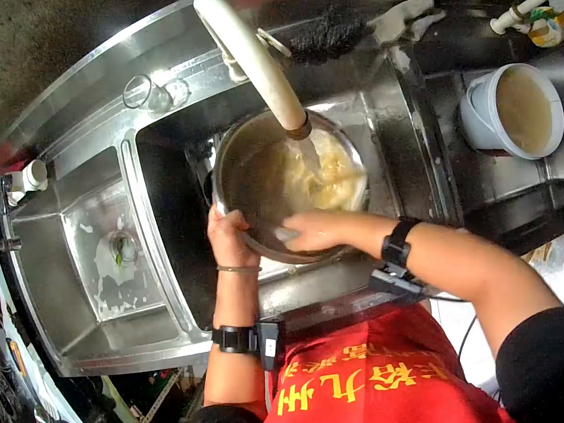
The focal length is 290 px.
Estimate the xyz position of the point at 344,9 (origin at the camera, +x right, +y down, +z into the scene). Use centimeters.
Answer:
(8.9, -35.3, 41.4)

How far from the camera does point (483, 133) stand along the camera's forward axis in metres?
0.56

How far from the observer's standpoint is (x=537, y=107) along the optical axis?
19.68 inches

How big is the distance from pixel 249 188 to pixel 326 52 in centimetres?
27.5

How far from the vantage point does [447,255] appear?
26.7cm

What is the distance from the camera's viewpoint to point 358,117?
71.1 centimetres

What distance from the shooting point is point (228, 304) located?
368 mm

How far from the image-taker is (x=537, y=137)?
520 millimetres

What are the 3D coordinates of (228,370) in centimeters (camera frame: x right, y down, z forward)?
(-7.9, 20.2, 33.7)

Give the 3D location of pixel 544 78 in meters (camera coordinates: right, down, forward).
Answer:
(0.650, -0.363, 0.467)

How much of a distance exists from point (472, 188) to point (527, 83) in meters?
0.35

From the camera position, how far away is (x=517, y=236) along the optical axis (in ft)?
1.48

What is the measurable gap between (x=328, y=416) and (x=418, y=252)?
0.20 meters

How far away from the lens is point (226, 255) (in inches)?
14.78

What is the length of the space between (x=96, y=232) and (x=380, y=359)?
90.1cm

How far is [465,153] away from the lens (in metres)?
0.70
